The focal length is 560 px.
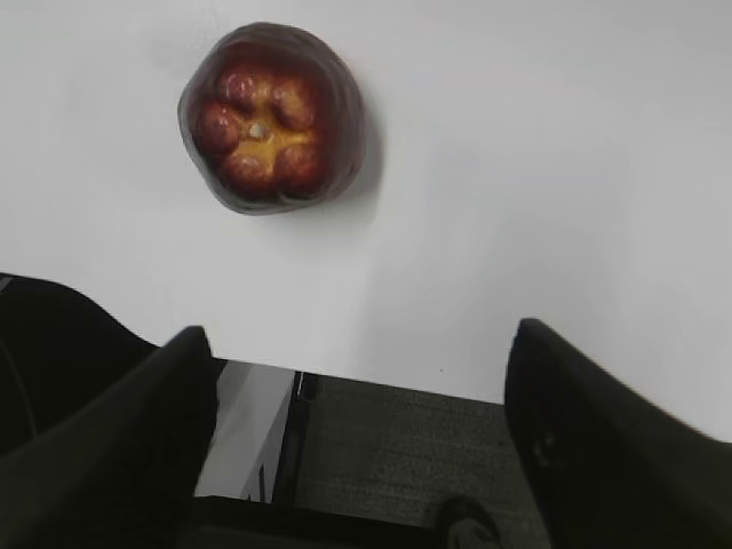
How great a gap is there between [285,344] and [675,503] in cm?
22.5

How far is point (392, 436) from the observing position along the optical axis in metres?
1.059

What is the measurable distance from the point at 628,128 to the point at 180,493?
23.5 cm

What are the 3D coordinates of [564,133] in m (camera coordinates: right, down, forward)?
(0.088, -0.054, 0.253)

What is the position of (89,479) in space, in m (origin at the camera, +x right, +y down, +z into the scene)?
(-0.035, 0.028, 0.070)

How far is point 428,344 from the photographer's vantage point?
27.2cm

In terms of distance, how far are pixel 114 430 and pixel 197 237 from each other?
0.629 feet

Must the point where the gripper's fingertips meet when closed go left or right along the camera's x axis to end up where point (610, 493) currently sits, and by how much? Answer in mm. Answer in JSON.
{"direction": "right", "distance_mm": 34}

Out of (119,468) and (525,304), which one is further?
(525,304)

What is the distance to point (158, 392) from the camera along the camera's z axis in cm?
9.2

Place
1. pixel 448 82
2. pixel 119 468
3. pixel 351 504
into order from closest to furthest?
pixel 119 468 → pixel 448 82 → pixel 351 504

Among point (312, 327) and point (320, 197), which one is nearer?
point (320, 197)

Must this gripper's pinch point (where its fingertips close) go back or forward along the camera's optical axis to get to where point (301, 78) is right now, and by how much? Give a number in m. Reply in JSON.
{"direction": "forward", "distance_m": 0.055}

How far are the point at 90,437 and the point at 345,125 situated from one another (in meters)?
0.135

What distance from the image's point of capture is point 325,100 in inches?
7.09

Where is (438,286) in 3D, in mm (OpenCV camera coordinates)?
(33, 16, 266)

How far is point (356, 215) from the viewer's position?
0.261m

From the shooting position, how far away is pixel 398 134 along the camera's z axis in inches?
10.02

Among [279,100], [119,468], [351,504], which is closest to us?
[119,468]

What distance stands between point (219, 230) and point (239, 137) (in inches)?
3.62

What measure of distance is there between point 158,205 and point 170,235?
1.5 cm

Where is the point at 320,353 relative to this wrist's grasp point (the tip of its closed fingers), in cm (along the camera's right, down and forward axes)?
(-2.2, 2.3, 15.2)

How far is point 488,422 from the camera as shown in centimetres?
106.0

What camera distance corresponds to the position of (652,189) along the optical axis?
0.257 metres

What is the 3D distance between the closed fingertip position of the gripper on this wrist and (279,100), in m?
0.094

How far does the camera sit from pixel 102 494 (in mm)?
73

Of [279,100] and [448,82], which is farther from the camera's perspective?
[448,82]
